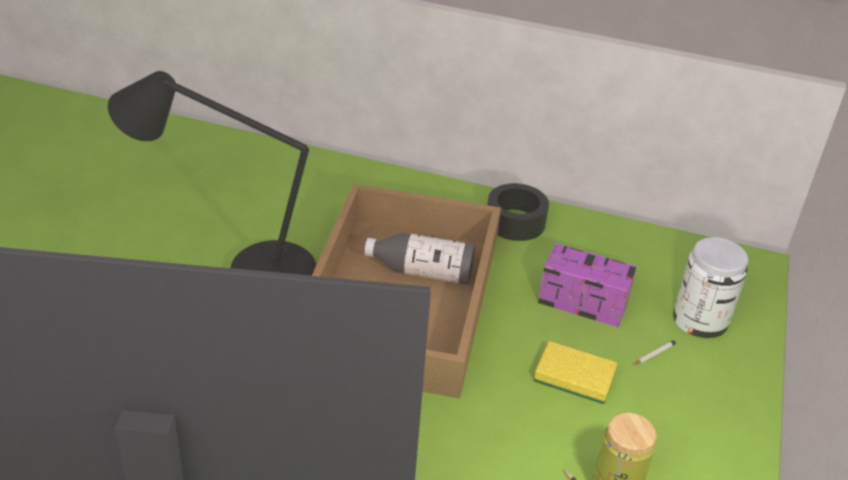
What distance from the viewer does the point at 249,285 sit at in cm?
93.8

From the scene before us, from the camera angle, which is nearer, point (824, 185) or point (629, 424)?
point (629, 424)

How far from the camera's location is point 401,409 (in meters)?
1.029

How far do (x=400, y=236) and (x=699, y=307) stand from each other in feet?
1.600

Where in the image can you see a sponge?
(575,372)

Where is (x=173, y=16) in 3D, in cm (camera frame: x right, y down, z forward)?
(-50.2, -44.8, 202.0)

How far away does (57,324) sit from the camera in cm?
98.8

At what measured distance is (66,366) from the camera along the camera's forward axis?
40.35 inches

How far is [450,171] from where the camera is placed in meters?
2.038

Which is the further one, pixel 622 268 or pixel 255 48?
pixel 255 48

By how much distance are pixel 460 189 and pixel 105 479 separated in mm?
938

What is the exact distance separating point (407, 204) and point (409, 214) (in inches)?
0.84

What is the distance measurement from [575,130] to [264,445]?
3.366 feet

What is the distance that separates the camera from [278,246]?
1623 millimetres

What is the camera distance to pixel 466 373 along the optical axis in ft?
4.976

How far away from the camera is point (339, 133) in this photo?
2.066 m

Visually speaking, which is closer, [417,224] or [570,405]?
[570,405]

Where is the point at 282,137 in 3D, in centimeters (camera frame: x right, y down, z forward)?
(-20.9, -15.2, 149.1)

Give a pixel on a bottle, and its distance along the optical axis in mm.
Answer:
(424, 256), 1635 mm
